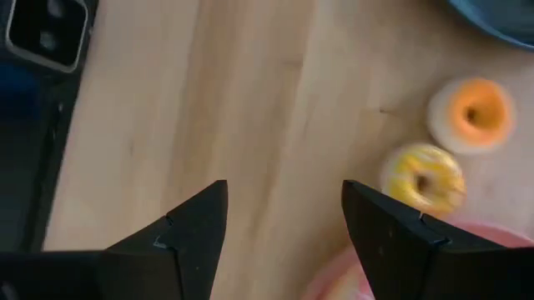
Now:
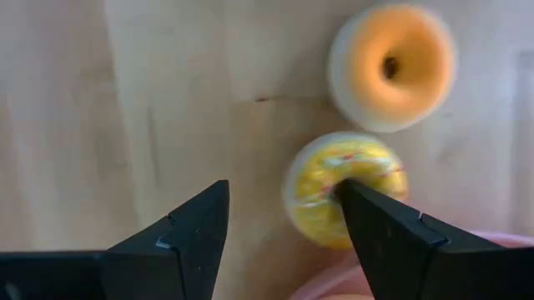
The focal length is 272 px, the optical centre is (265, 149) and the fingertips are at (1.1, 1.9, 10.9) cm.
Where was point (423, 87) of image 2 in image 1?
[488, 130]
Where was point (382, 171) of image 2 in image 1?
[449, 174]
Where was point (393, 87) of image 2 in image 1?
[469, 125]
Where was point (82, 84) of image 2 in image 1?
[278, 67]
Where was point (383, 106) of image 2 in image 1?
[461, 133]
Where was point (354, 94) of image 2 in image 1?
[444, 121]
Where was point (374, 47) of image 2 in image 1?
[463, 99]
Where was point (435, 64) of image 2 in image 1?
[500, 119]
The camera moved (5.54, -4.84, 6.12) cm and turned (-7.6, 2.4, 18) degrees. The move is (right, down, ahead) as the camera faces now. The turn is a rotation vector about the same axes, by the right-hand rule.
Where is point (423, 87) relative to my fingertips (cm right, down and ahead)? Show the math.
Match in image 1: (488, 130)
Lens distortion: small
With the camera's turn undone = (488, 130) rotated by (7.6, -2.4, -18) degrees = (455, 28)
Disparity in y = 28 - 87 = -59 px
Pixels from centre = 28 - 149 = -121 px
Depth = (focal length · move down - pixels from centre · move ahead) / disparity = (272 · (-4.84) - (-121) · 6.12) / (-59) = (-1316.48 - (-740.52)) / (-59) = -575.96 / (-59) = 9.8 cm
Right of the camera = (x - centre x) · depth / focal length = (423 - 265) · 9.8 / 272 = 5.7 cm
Down from the camera = (y - centre y) · depth / focal length = (87 - 149) · 9.8 / 272 = -2.2 cm
Offset = (right, down, depth) - fingertips = (5.7, -2.2, 9.8) - (1.1, 1.9, 10.9) = (4.6, -4.1, -1.1) cm
Is that point where the fingertips would close? no
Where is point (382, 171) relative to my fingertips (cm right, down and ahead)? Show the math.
Match in image 1: (449, 174)
Lens distortion: small
With the camera's turn undone = (449, 174) rotated by (7.6, -2.4, -18) degrees = (428, 83)
Disparity in y = 83 - 171 = -88 px
Pixels from centre = 83 - 149 = -66 px
Depth = (focal length · move down - pixels from centre · move ahead) / disparity = (272 · (-4.84) - (-66) · 6.12) / (-88) = (-1316.48 - (-403.92)) / (-88) = -912.56 / (-88) = 10.4 cm
Right of the camera = (x - centre x) · depth / focal length = (382 - 265) · 10.4 / 272 = 4.5 cm
Down from the camera = (y - centre y) · depth / focal length = (171 - 149) · 10.4 / 272 = 0.8 cm
Offset = (right, down, depth) - fingertips = (4.5, 0.8, 10.4) - (1.1, 1.9, 10.9) = (3.4, -1.1, -0.5) cm
Is that point where the fingertips would close? maybe
